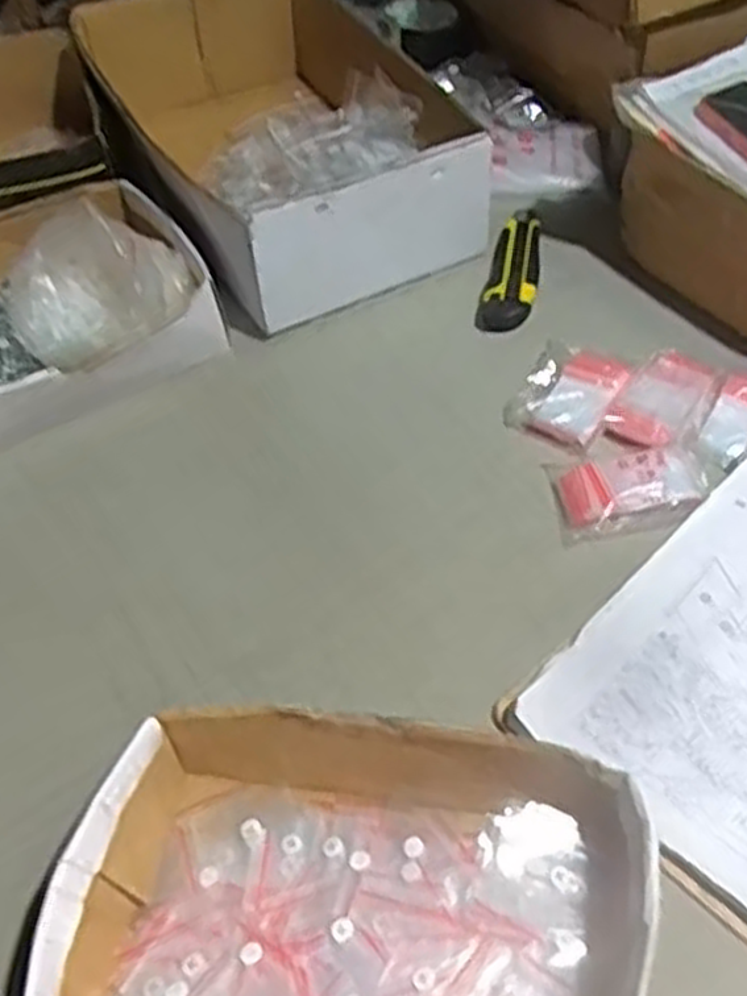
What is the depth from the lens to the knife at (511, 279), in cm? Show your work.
Opposite edges: (532, 211), (494, 333)
True size across the view: about 10.0 cm
Apparent size = sqrt((532 - 494)^2 + (333 - 211)^2) = 128 px
Focal length: about 1000 px
Distance = focal length * true size / apparent size = 1000 * 10.0 / 128 = 78.1 cm
